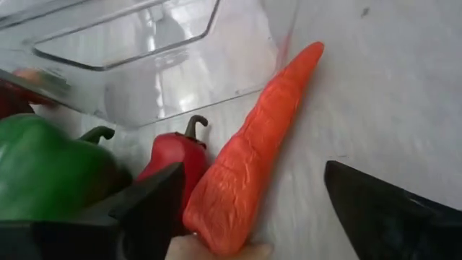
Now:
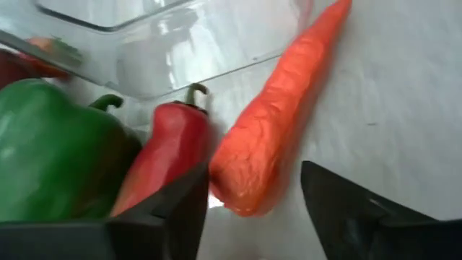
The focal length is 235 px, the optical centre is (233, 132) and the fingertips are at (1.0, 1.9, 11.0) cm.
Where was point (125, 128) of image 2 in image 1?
[117, 161]
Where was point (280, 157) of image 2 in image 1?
[258, 191]
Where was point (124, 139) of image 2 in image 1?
[115, 172]
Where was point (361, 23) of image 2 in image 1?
[332, 64]
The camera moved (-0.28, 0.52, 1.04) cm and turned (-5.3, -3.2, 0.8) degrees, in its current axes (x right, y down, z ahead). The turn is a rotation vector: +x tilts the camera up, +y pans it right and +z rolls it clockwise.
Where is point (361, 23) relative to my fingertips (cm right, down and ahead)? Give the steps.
In image 1: (332, 64)
Lens distortion: small, but there's too little parallax to triangulate reliably
Depth by eye ≈ 15.5 cm
Right of the camera ≈ 8.6 cm
Down from the camera ≈ -7.3 cm
Offset = (right, down, depth) - fingertips = (8.6, -7.3, 15.5) - (1.0, 1.9, 11.0) = (7.6, -9.2, 4.5) cm
Is that point where the fingertips would close? no
